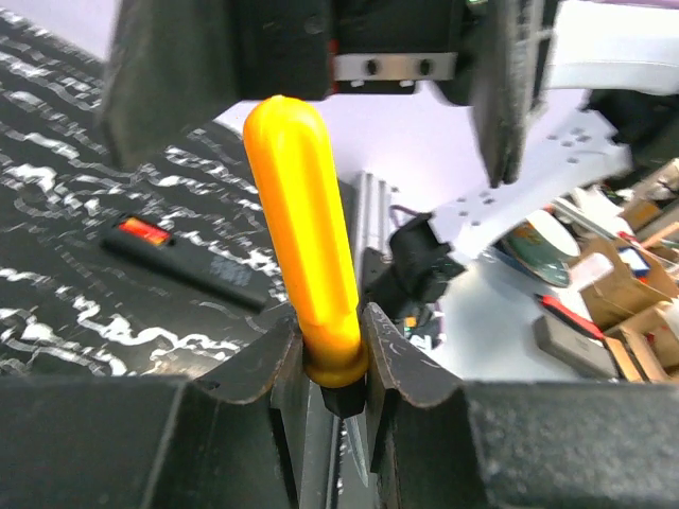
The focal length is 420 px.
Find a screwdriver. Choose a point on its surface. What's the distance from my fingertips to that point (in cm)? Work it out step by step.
Where the fingertips would meet: at (335, 312), depth: about 14.9 cm
Screwdriver: at (286, 137), depth: about 7.8 cm
Forward = object depth - fingertip depth = 7.8 - 14.9 = -7.1 cm
Right of the fingertips: about -0.8 cm
Down from the fingertips: about -4.2 cm
Distance = sqrt(forward^2 + right^2 + down^2) = sqrt((-7.1)^2 + (-0.8)^2 + (-4.2)^2) = 8.3 cm
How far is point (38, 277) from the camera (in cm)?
37.3
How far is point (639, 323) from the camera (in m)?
2.463
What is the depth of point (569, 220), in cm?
129.7
